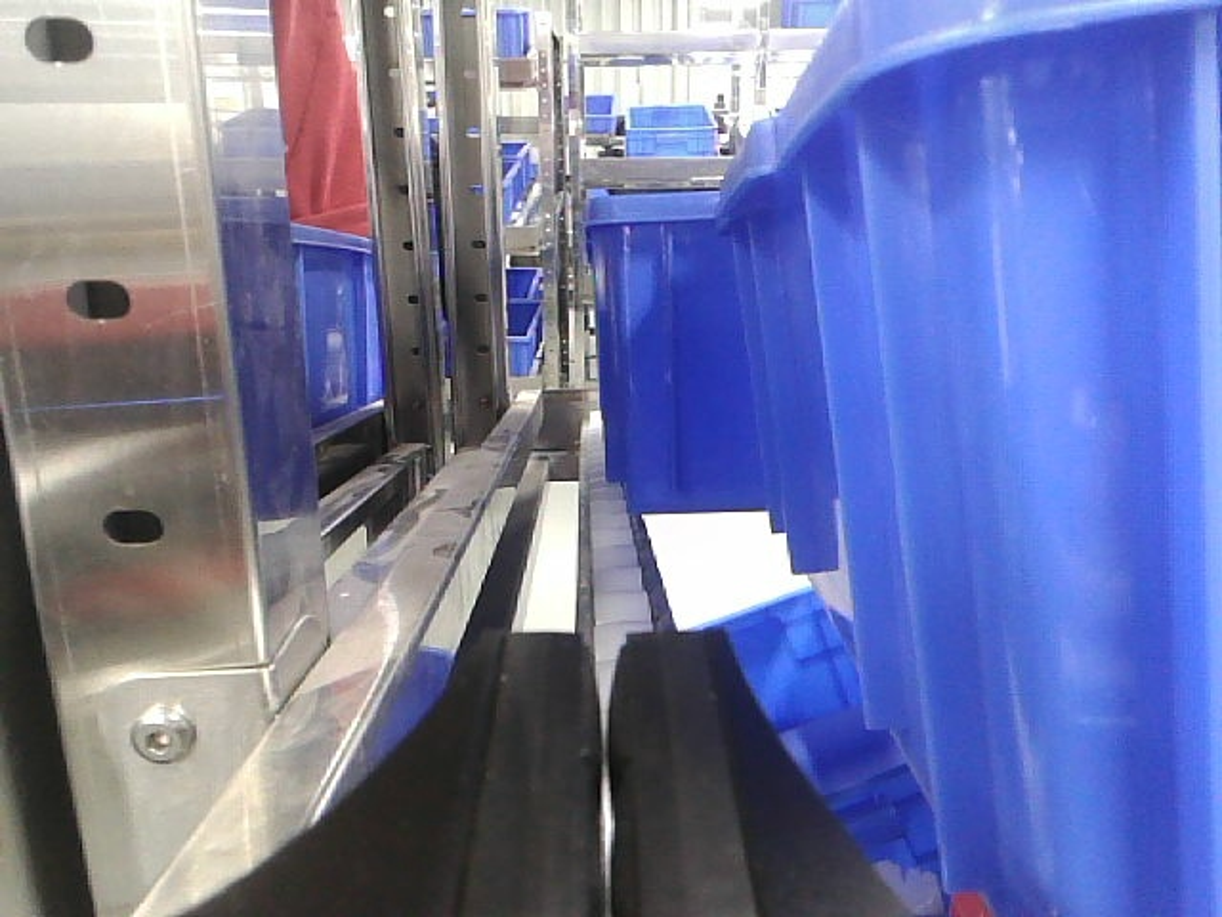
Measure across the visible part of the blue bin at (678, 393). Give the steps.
Physical span: about 18.5 cm
Endpoints: (660, 193), (689, 510)
Span in pixels = sqrt((689 - 660)^2 + (510 - 193)^2) = 318 px
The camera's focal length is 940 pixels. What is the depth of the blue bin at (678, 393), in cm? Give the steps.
Depth = focal length * physical span / span in pixels = 940 * 18.5 / 318 = 54.7 cm
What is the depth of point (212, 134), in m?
0.200
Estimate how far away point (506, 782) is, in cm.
8.1
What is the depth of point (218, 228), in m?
0.201
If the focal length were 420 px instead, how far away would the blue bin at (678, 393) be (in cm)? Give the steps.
Depth = focal length * physical span / span in pixels = 420 * 18.5 / 318 = 24.4 cm
